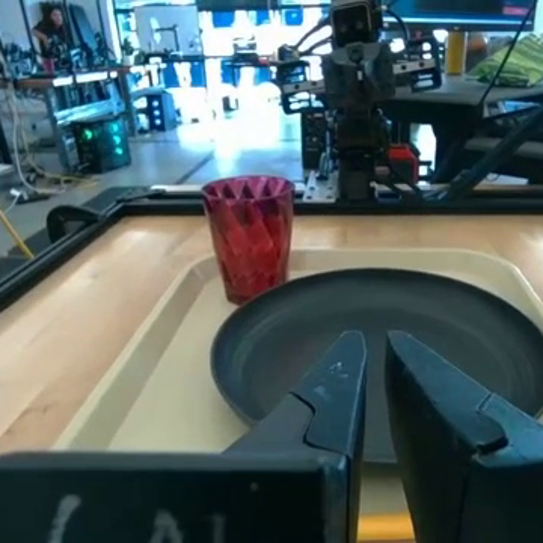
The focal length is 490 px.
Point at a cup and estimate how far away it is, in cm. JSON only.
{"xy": [249, 234], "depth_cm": 45.6}
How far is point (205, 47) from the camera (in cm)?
469.1
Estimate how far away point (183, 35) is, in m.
4.70
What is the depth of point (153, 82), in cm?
492.9
